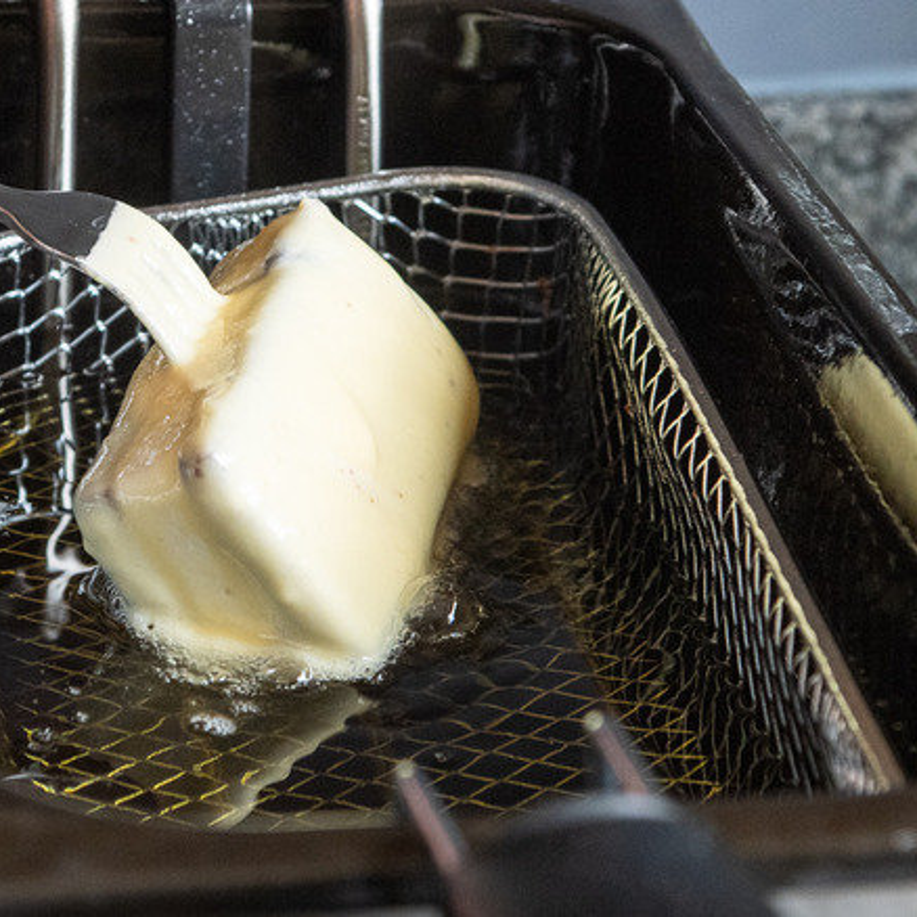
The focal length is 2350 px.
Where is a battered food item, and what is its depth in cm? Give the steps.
Position in the image: (285, 461)
Edges: (210, 675), (365, 248)
Size in pixels = sqrt((365 - 210)^2 + (675 - 248)^2) = 454 px
Actual size ≈ 8.5 cm
Depth = focal length * actual size / size in pixels = 2350 * 8.5 / 454 = 44.0 cm
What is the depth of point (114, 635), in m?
0.454
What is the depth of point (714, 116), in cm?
47.7
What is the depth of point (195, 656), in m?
0.443
